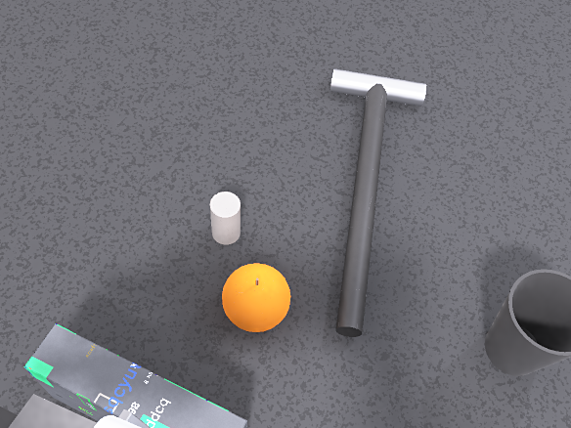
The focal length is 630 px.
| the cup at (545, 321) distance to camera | 23.2 in |
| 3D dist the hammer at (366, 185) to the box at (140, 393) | 12.5 in |
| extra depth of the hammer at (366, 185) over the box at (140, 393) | 7.4 in |
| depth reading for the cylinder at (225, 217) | 23.5 in |
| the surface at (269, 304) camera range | 21.9 in |
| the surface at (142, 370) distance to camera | 19.0 in |
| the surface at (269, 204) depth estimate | 26.5 in |
